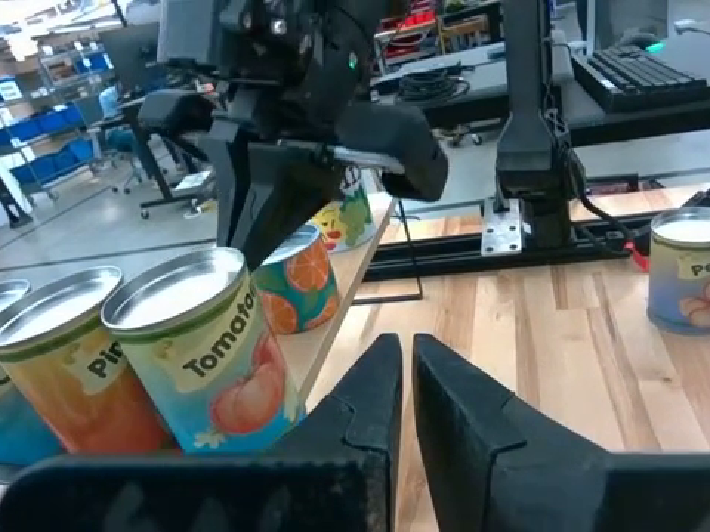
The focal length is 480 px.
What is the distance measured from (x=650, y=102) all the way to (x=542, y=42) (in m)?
0.465

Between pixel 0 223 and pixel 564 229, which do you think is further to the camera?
pixel 0 223

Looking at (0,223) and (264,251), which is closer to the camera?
(264,251)

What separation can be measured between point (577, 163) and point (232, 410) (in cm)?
48.7

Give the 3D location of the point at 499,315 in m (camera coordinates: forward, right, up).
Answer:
(0.532, 0.161, -0.055)

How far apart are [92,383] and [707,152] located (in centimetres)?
306.7

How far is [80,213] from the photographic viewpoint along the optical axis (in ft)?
15.698

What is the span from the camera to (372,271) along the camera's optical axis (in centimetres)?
67.3

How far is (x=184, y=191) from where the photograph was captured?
12.707ft

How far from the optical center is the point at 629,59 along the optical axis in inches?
39.55

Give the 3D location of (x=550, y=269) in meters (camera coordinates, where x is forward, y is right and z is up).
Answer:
(0.583, 0.240, -0.005)

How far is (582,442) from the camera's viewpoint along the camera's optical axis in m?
0.060

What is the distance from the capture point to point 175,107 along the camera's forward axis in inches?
11.25

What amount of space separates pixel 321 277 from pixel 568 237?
388mm

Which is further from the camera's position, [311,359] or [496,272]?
[496,272]

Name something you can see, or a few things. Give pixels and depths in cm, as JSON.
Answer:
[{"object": "silver-topped tomato-labelled can", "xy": [204, 362], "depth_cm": 19.7}]

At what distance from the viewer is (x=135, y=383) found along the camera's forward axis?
0.237 metres

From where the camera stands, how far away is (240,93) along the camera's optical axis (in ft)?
0.857
